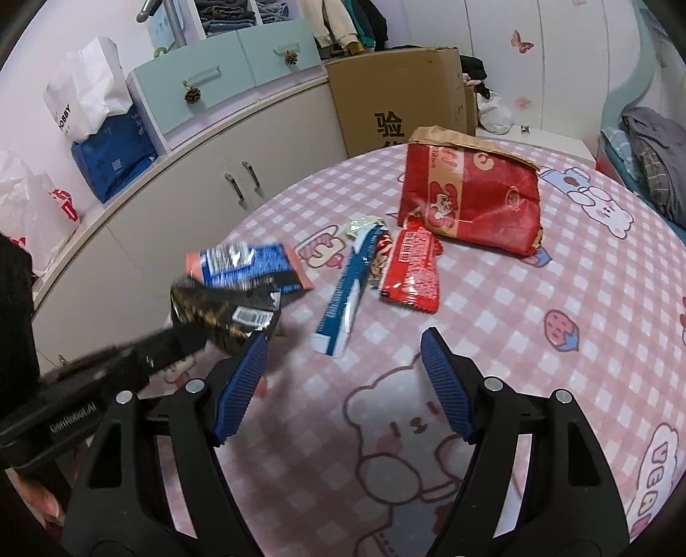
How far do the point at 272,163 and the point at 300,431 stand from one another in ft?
2.659

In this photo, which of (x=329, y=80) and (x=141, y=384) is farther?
(x=329, y=80)

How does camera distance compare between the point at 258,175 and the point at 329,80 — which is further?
the point at 329,80

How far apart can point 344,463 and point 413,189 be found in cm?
19.2

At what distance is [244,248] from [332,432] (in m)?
0.128

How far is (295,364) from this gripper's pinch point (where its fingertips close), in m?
0.046

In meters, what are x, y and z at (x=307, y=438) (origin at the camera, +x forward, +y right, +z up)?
(0.117, -0.020, -0.093)

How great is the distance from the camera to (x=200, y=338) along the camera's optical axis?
127 mm

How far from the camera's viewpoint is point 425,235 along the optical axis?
173 mm

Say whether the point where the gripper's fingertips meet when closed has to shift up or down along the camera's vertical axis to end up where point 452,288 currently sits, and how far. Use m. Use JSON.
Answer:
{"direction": "up", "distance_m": 0.020}

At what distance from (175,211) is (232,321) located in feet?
1.963

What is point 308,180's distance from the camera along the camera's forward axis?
320 millimetres

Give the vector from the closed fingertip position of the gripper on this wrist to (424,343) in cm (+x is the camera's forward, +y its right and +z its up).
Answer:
(-1.3, 3.6, -0.1)

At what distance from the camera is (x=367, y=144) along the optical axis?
0.970 m

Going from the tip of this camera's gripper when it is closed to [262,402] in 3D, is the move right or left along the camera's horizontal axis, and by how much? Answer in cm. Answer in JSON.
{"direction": "left", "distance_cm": 5.0}

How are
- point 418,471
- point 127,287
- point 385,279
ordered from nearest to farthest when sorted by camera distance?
point 418,471 < point 385,279 < point 127,287

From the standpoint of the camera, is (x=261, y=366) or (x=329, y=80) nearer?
(x=261, y=366)

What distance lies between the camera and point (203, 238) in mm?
656

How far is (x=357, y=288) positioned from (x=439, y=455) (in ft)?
0.360

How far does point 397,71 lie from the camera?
0.685 m

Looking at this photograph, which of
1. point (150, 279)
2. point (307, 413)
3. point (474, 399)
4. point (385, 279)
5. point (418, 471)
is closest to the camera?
point (474, 399)

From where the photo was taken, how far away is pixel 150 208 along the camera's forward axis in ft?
1.650

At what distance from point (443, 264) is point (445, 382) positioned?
0.108m

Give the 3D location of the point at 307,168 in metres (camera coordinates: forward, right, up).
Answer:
(0.919, -0.135, 0.350)

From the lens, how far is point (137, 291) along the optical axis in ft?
1.688

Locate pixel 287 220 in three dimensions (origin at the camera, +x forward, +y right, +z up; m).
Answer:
(0.265, -0.059, 0.045)

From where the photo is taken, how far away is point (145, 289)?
21.11 inches
